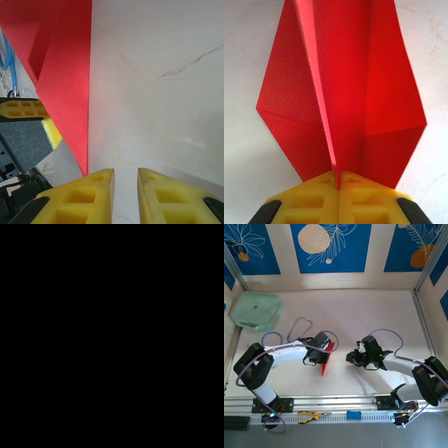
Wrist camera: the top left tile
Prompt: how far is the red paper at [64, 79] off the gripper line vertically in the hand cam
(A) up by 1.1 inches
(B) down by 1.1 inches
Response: A

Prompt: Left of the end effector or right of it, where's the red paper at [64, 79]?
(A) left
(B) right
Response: A

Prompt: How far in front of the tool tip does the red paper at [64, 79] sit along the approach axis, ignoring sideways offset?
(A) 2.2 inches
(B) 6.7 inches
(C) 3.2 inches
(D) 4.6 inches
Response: C

